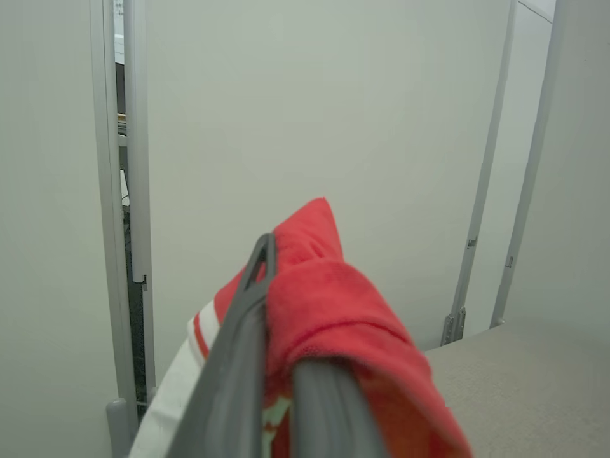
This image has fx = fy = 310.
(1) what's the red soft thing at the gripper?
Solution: a piece of fabric, maybe a towel
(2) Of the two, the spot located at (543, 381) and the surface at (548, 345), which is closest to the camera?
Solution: spot located at (543, 381)
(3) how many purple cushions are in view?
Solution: There are zero purple cushions in view.
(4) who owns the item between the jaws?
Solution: Can't tell who owns it from the photo.
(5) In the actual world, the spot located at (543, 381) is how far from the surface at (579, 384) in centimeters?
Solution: 6.8
